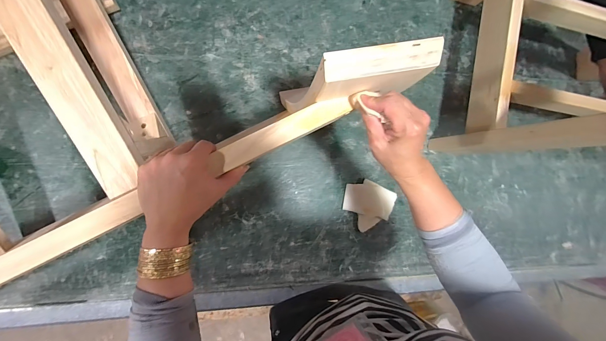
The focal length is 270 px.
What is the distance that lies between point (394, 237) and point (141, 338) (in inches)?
23.89

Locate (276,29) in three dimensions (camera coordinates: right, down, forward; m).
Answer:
(-0.065, -0.350, 0.670)

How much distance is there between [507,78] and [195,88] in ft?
2.214

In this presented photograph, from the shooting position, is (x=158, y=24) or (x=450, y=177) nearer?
(x=158, y=24)

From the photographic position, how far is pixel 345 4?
2.289ft

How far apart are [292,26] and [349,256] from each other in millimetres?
605

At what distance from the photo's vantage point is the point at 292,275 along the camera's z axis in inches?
26.78

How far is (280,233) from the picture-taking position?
0.675 meters

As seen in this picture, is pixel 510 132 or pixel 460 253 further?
pixel 510 132

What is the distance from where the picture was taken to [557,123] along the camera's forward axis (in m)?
0.430

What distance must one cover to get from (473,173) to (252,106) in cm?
63.9

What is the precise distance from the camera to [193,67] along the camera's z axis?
2.106ft

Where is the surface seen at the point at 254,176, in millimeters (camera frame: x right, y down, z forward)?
(-120, 15, 668)

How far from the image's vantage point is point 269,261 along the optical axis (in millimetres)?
672

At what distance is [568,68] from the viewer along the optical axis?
0.824 metres

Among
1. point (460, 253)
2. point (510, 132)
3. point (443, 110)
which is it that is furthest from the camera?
point (443, 110)

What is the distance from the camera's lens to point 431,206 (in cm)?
34.5

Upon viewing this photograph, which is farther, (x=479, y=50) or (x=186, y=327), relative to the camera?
(x=479, y=50)

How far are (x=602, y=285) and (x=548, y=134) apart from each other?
4.775 feet

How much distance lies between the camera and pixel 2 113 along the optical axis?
57.6cm

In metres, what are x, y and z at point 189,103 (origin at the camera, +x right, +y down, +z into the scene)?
(-0.269, -0.158, 0.641)

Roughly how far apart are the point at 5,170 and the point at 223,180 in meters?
0.592

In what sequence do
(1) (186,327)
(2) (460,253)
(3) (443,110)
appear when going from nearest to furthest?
(1) (186,327)
(2) (460,253)
(3) (443,110)
